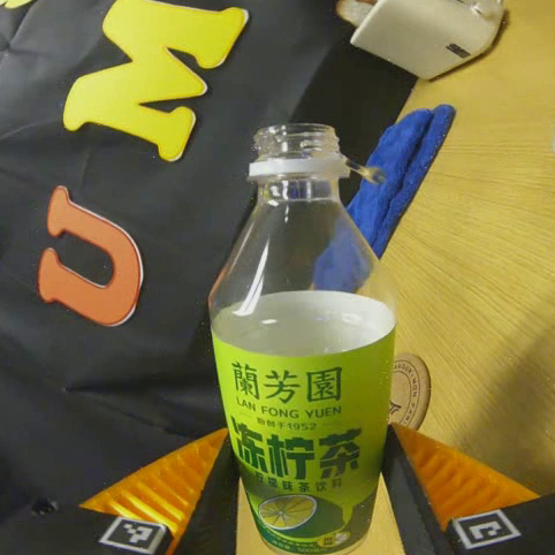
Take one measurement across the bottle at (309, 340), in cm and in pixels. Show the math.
Real size ≈ 5.4 cm
Opposite edges: (213, 340), (393, 340)
Size in the image = 393 − 213 = 180 px
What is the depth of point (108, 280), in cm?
74.3
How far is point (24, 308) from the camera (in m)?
0.76
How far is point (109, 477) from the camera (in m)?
0.73
